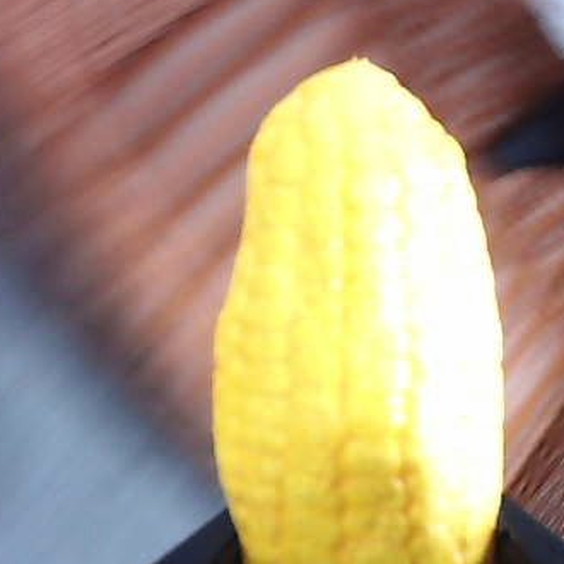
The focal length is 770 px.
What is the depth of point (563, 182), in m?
0.372
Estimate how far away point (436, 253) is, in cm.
9.9
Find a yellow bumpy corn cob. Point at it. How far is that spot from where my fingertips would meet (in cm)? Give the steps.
Where the fingertips would meet: pixel (369, 518), depth ≈ 13.3 cm
Yellow bumpy corn cob: pixel (359, 381), depth ≈ 9.2 cm
Forward = object depth - fingertip depth = 9.2 - 13.3 = -4.1 cm
Right of the fingertips ≈ -0.1 cm
Down from the fingertips ≈ -2.4 cm
Total distance = √(forward² + right² + down²) = √((-4.1)² + (-0.1)² + (-2.4)²) = 4.8 cm
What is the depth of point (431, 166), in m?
0.102
